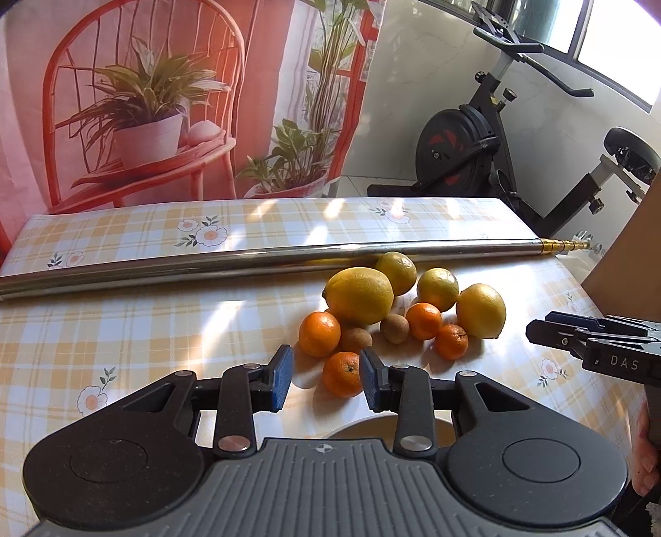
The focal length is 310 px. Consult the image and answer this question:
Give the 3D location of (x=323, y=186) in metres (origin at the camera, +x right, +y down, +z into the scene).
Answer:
(-0.005, -0.322, 1.030)

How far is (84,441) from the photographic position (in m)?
0.048

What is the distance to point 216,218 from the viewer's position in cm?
38.1

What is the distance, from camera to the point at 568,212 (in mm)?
722

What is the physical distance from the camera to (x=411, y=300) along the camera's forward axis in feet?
1.115

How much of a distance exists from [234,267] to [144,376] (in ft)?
0.451

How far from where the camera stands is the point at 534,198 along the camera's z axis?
1.091 m

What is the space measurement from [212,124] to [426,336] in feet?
1.892

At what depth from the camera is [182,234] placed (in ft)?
1.142

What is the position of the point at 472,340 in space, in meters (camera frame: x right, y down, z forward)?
(0.165, 0.067, 0.313)

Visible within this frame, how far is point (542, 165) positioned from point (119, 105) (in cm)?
145.7

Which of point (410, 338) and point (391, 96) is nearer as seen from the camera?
point (410, 338)

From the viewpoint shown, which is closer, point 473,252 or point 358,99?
point 473,252

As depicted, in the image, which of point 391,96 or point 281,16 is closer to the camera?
point 281,16

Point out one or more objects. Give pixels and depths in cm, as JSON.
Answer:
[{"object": "long metal pole", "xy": [248, 264], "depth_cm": 30.2}]

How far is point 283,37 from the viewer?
528 mm

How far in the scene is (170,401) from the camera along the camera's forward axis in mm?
74

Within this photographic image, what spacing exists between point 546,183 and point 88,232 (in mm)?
1490
